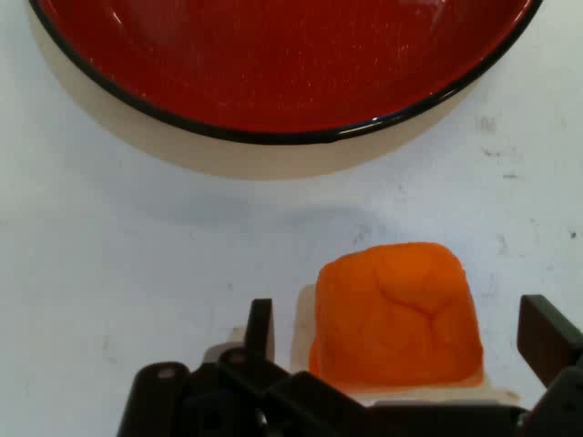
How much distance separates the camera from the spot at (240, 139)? 8.9 in.
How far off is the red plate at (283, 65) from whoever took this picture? 10.5 in.
